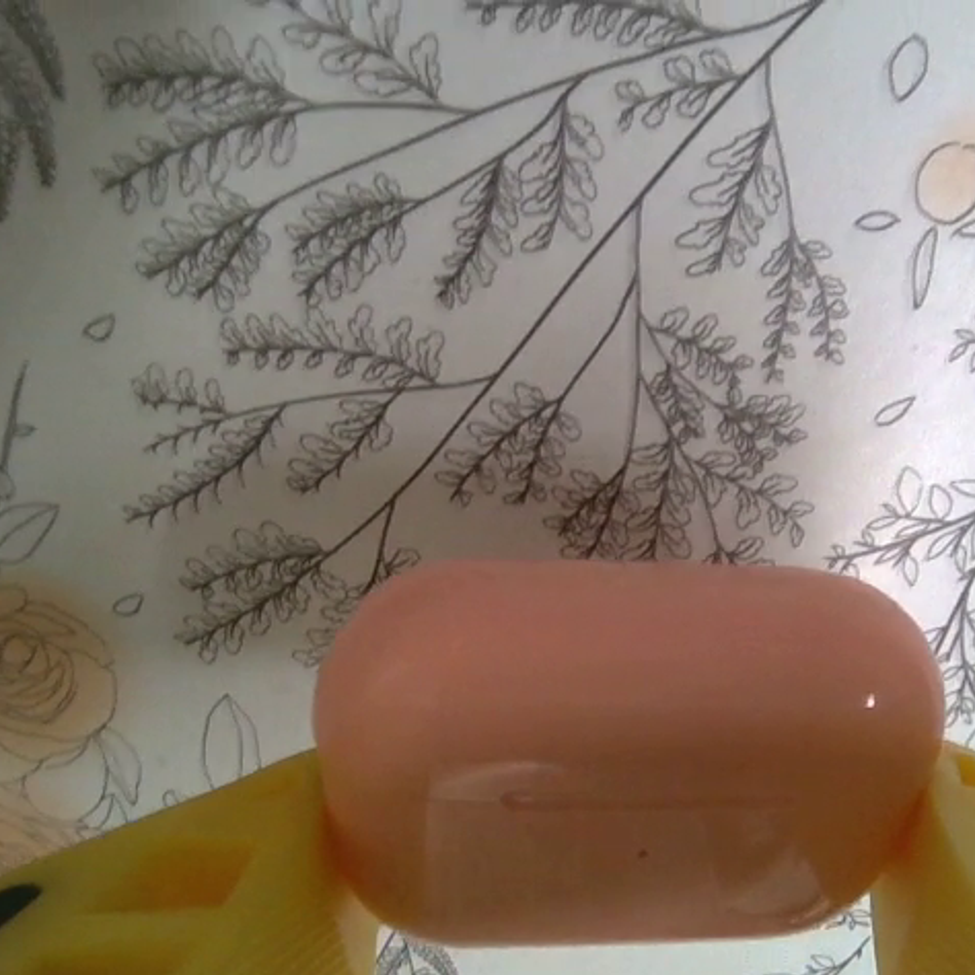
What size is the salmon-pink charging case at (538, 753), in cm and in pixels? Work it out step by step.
Physical span: about 5.4 cm
Opposite edges: (319, 753), (939, 753)
Span in the image = 939 - 319 = 620 px
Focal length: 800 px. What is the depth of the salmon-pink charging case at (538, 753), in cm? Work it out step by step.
Depth = focal length * physical span / span in the image = 800 * 5.4 / 620 = 7.0 cm
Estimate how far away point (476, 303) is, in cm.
9.4
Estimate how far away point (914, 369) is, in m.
0.100
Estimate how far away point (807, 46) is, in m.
0.086
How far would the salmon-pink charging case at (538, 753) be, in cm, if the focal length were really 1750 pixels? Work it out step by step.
Depth = focal length * physical span / span in the image = 1750 * 5.4 / 620 = 15.2 cm
